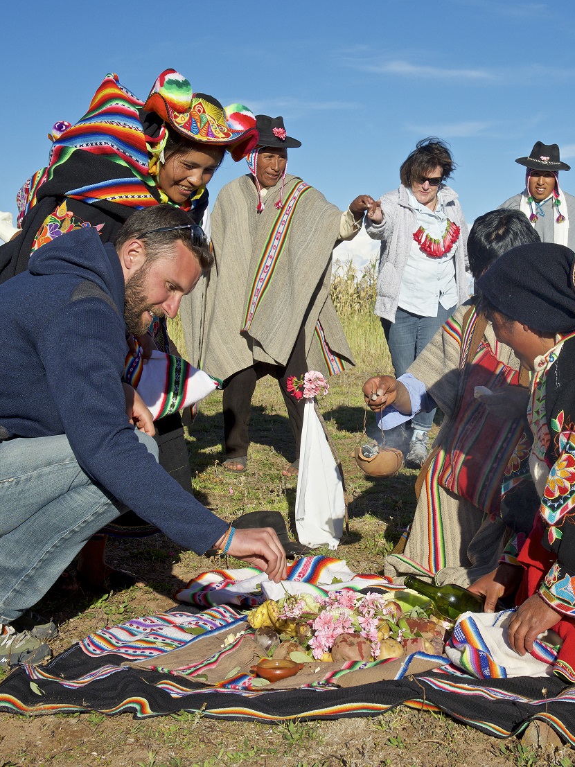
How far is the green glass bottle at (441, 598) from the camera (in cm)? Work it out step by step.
Edges: (403, 582), (481, 611)
Physical size ≈ 30.8 cm
Apparent size = sqrt((481 - 403)^2 + (611 - 582)^2) = 83 px
Focal length ≈ 870 px
Depth = focal length * physical size / apparent size = 870 * 30.8 / 83 = 322.8 cm
